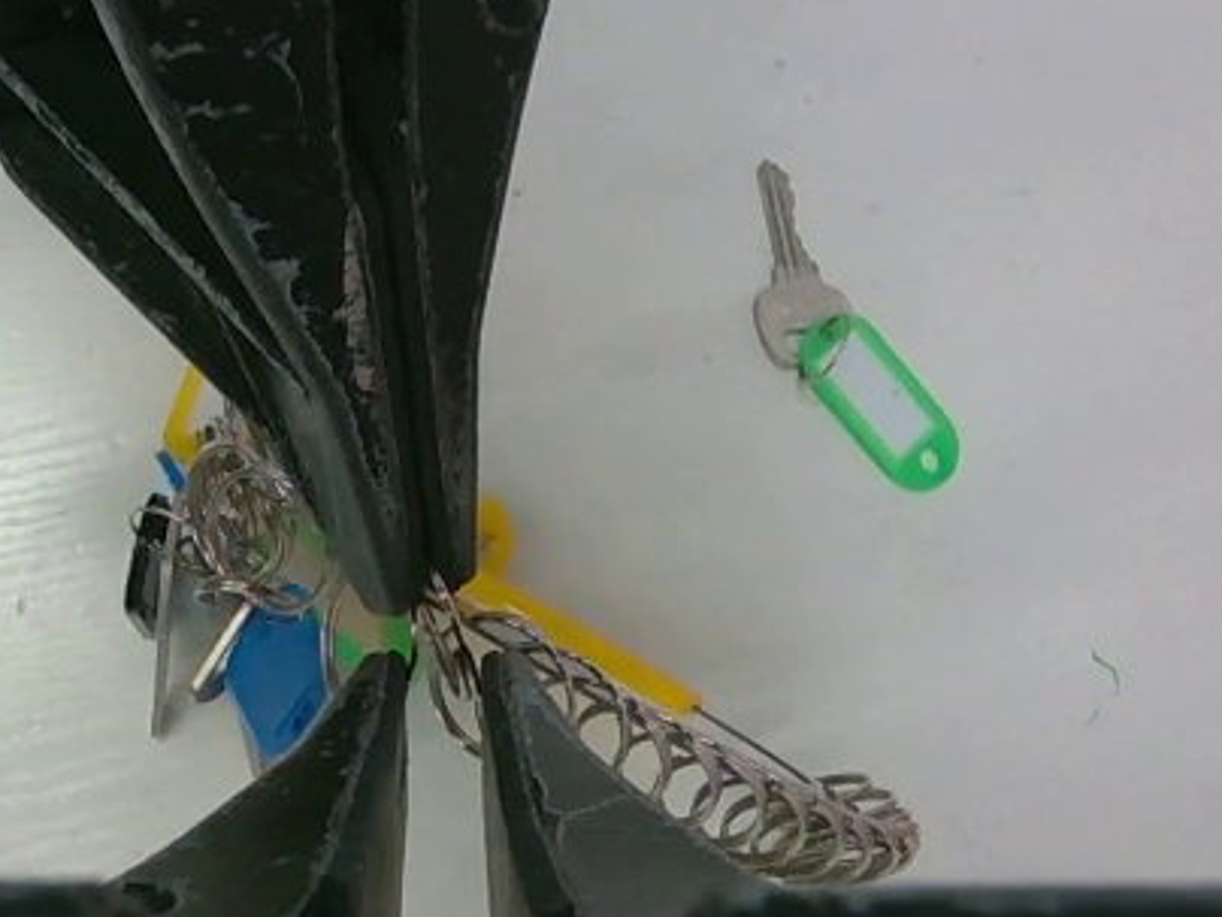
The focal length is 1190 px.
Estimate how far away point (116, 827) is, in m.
0.227
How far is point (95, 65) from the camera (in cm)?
12.5
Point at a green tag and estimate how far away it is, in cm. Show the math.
Location: (866, 385)
Opposite edges: (816, 328), (945, 476)
Span in pixels = sqrt((945 - 816)**2 + (476 - 328)**2) = 196 px
Real span ~ 4.6 cm
Depth = focal length * real span / span in pixels = 1190 * 4.6 / 196 = 27.9 cm
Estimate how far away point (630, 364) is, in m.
0.268
